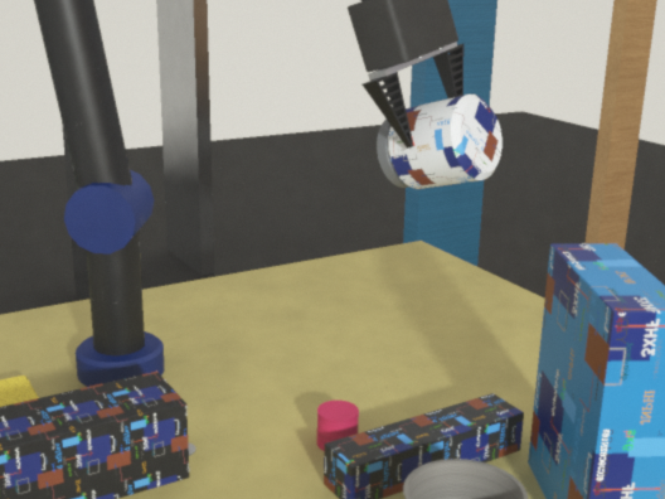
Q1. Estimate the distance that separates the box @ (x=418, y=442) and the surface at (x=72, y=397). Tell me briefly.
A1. Straight line: 300 millimetres.

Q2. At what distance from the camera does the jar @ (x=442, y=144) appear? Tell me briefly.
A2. Roughly 828 millimetres from the viewpoint.

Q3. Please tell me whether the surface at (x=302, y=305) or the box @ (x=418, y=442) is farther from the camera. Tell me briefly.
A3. The surface at (x=302, y=305), it's more distant.

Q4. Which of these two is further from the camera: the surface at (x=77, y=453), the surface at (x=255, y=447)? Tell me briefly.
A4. My answer is the surface at (x=255, y=447).

